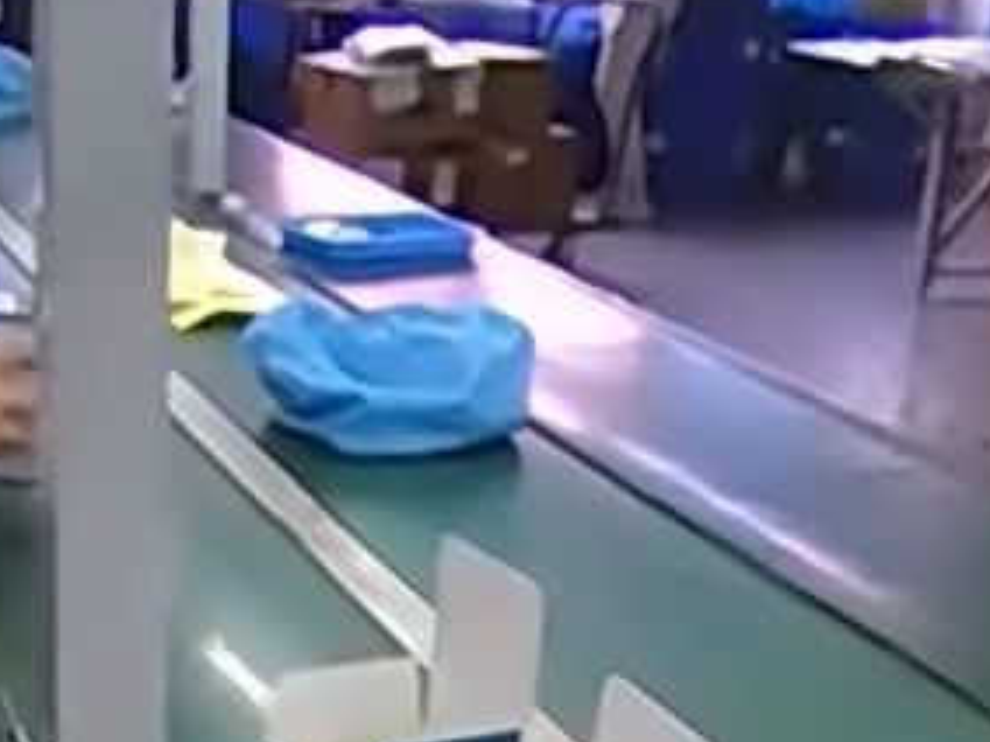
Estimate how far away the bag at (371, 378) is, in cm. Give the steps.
Opposite edges: (244, 352), (535, 361)
True span ~ 25.4 cm
Span in the image = sqrt((535 - 244)**2 + (361 - 352)**2) = 291 px
Focal length ~ 2040 px
Distance from the camera = focal length * true span / span in the image = 2040 * 25.4 / 291 = 178.1 cm
